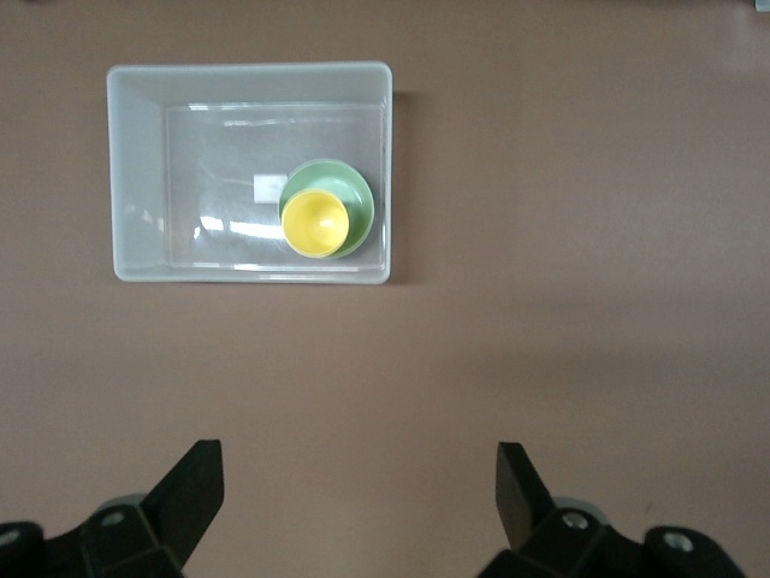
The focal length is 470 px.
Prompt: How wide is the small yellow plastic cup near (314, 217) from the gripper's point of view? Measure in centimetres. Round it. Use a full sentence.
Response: The width across the small yellow plastic cup near (314, 217) works out to 8 centimetres.

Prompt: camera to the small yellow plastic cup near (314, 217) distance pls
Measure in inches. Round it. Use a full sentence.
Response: Seen from the camera, the small yellow plastic cup near (314, 217) lies at a depth of 21 inches.

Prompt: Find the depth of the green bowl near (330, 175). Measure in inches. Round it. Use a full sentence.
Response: From the lens, the green bowl near (330, 175) is about 23 inches away.

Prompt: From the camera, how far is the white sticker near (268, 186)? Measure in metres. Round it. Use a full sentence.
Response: From the lens, the white sticker near (268, 186) is about 0.62 metres away.

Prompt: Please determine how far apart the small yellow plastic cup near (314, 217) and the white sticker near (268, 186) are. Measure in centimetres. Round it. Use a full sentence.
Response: The actual distance between the small yellow plastic cup near (314, 217) and the white sticker near (268, 186) is close to 12 centimetres.

